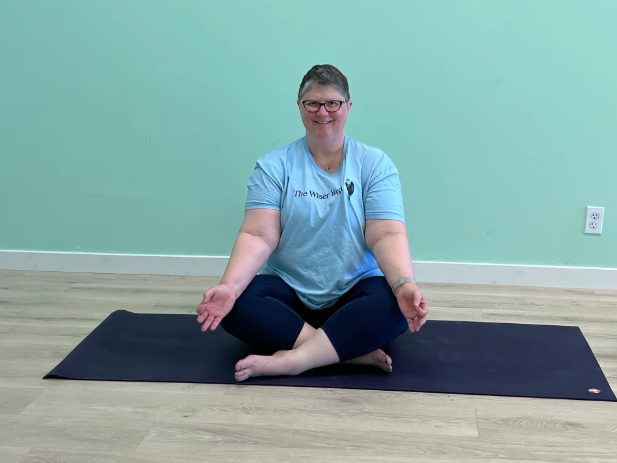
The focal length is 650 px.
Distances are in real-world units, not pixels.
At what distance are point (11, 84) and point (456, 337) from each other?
2.11 m

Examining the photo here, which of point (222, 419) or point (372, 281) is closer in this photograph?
point (222, 419)

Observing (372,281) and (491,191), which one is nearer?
(372,281)

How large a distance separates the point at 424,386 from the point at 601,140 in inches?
54.5

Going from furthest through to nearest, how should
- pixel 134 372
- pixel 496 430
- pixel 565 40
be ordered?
pixel 565 40, pixel 134 372, pixel 496 430

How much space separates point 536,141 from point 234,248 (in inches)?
53.2

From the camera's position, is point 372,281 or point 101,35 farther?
point 101,35

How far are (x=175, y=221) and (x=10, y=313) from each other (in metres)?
0.76

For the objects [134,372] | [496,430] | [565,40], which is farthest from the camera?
[565,40]

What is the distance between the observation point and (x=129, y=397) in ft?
5.75

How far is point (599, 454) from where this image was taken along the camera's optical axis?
1.47m

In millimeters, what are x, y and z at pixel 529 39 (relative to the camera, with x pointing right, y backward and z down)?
(851, -2505, -739)

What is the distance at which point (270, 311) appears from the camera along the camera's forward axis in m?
1.89

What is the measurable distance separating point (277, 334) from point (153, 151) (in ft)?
4.04

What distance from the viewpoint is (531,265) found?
2.70 metres

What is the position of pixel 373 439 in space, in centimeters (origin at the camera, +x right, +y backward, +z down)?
(15, -154, 49)

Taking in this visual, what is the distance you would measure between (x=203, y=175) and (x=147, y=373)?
1097 millimetres

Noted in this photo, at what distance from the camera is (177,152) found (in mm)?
2762

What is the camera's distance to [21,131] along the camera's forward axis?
9.28ft

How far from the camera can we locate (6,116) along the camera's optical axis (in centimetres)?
282

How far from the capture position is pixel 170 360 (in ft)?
6.49

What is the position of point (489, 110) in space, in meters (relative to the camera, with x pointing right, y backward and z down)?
(0.72, -2.59, -0.48)

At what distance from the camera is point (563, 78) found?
8.29 ft
